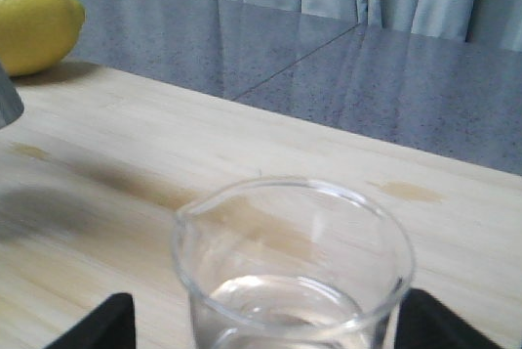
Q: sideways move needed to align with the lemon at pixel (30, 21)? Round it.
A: Estimate: 14 centimetres left.
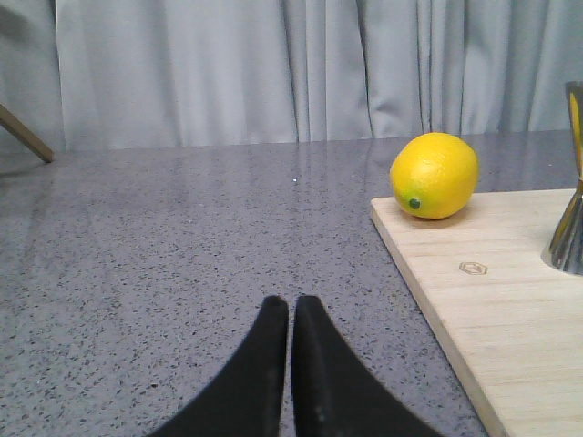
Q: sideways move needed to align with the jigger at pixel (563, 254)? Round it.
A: Estimate: 18 centimetres right.
